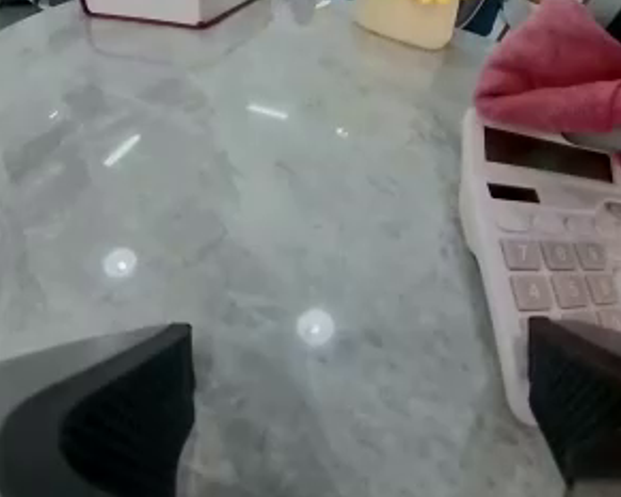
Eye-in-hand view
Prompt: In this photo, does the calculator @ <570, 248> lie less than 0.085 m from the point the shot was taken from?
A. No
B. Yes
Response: A

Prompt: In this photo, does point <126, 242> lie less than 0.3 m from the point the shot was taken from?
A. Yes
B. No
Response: A

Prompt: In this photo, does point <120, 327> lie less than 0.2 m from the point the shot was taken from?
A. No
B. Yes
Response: B

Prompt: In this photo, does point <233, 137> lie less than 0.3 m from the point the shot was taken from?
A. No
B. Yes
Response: B

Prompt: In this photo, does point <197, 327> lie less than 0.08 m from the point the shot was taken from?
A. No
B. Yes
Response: A

